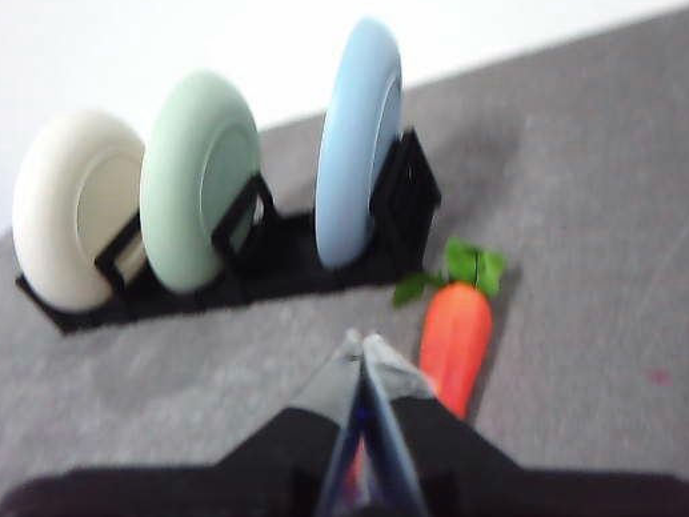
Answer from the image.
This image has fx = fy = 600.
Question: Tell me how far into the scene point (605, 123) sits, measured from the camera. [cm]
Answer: 53.2

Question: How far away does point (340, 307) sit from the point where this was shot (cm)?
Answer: 48.9

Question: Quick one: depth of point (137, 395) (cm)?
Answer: 50.7

